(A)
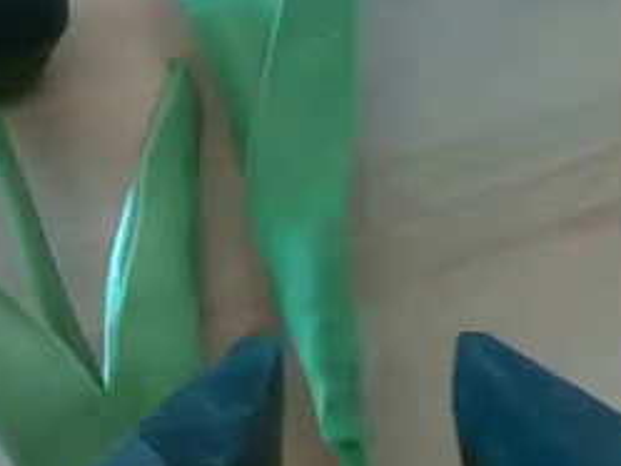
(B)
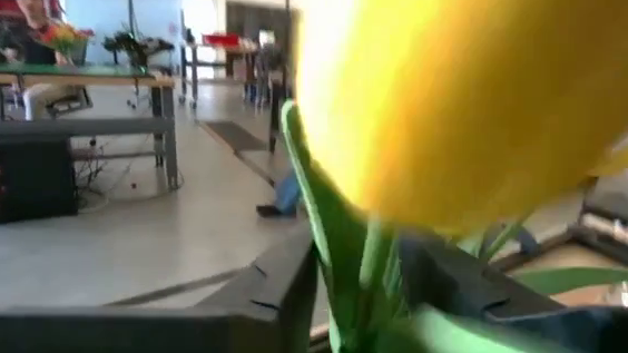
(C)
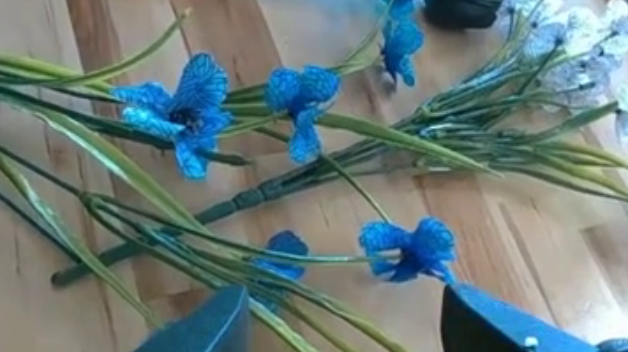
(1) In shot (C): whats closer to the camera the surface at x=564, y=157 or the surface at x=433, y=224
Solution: the surface at x=433, y=224
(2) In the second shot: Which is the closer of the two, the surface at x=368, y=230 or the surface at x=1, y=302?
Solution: the surface at x=368, y=230
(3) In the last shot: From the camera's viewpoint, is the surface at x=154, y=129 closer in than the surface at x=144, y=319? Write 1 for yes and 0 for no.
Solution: 1
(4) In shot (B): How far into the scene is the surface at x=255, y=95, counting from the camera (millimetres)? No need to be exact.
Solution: 4948 mm
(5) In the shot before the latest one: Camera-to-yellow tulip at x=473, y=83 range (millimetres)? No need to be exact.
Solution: 51 mm
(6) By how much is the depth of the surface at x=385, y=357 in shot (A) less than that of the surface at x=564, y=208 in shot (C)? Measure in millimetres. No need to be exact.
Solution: 164 mm
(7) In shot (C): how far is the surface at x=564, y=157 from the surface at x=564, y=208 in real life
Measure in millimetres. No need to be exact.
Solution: 28 mm
